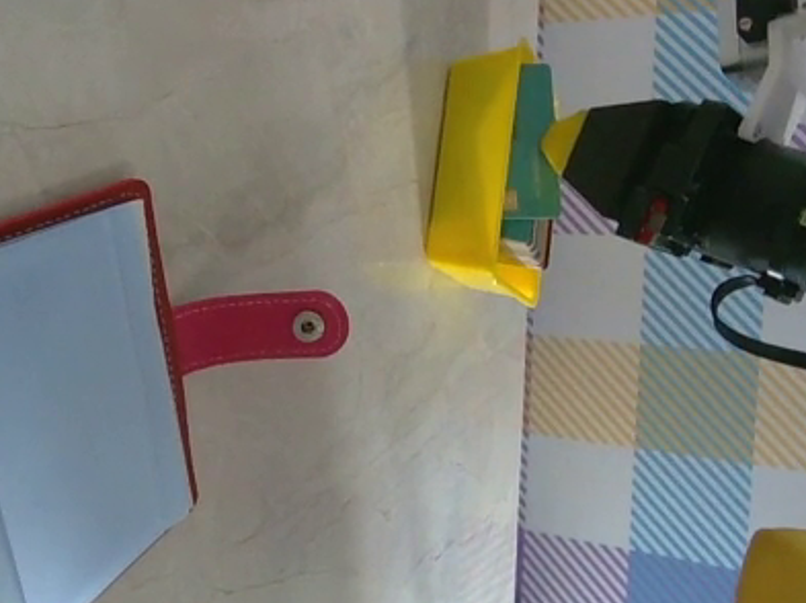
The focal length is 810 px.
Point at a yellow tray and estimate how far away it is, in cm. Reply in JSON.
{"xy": [470, 154], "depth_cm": 41.3}
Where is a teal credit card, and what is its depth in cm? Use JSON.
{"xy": [530, 185], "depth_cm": 42.2}
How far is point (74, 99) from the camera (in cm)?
20.3
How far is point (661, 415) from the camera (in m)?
0.657
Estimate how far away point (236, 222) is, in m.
0.268
